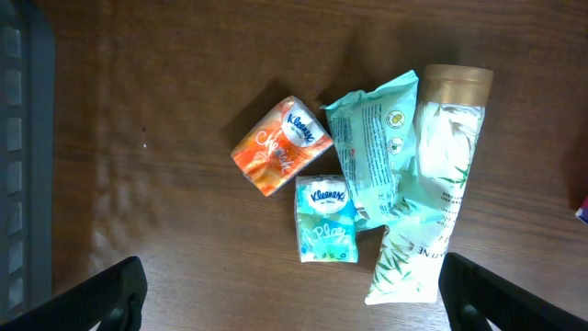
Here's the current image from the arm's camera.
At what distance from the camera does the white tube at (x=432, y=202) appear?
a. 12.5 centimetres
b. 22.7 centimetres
b.
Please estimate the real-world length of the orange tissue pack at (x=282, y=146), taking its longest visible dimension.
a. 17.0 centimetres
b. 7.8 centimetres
b.
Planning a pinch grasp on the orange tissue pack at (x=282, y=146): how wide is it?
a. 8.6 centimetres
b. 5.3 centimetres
b.
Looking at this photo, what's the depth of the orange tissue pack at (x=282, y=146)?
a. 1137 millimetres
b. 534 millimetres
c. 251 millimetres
c.
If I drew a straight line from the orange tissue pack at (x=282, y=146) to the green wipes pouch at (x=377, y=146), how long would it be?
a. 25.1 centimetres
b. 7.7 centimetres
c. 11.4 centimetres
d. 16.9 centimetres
b.
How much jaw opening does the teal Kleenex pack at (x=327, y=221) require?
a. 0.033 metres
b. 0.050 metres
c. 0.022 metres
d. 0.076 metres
b.
